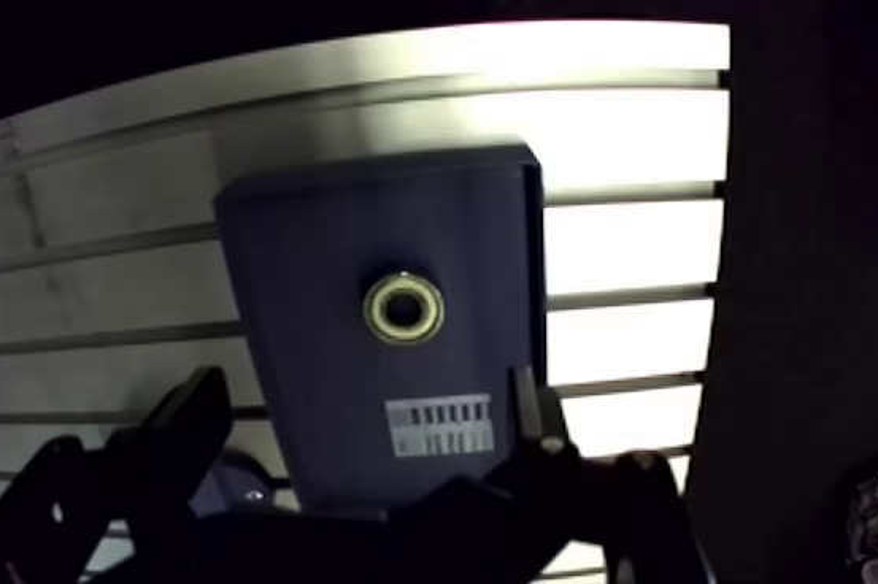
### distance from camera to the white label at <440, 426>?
The depth of the white label at <440, 426> is 29.6 centimeters.

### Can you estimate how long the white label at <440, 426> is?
The longest visible dimension of the white label at <440, 426> is 4.9 centimeters.

